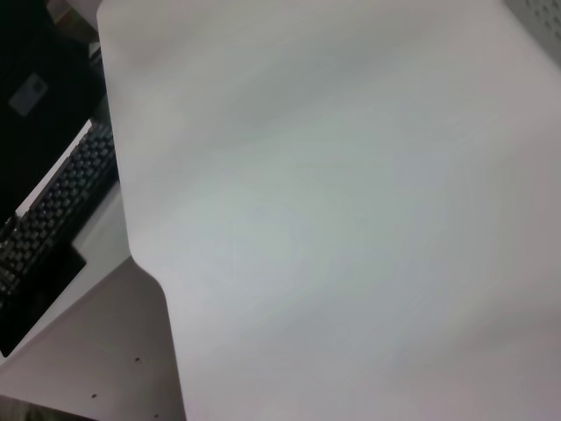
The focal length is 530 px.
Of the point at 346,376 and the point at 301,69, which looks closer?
the point at 346,376

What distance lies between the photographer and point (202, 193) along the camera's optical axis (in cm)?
40.0

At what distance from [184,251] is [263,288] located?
0.080m

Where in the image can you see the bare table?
(351, 220)

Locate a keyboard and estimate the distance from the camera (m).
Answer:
(52, 206), 0.798 m

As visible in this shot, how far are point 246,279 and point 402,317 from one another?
107mm

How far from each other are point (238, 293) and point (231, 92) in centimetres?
18.3

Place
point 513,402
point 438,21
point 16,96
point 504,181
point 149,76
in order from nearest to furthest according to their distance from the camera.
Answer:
1. point 513,402
2. point 504,181
3. point 438,21
4. point 149,76
5. point 16,96

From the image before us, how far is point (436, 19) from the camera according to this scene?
36.3cm

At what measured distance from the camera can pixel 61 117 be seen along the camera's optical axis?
0.722 meters

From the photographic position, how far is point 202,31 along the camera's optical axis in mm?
505

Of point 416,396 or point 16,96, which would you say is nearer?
point 416,396

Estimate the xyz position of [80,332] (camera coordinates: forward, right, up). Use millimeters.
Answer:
(749, -288, -166)

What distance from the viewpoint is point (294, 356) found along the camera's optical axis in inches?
11.71

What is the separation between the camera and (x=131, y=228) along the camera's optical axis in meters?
0.422

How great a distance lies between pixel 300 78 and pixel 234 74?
0.234ft

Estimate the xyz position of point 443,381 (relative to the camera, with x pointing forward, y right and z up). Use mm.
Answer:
(253, 74, -79)

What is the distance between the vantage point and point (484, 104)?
1.027ft

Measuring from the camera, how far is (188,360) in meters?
0.333
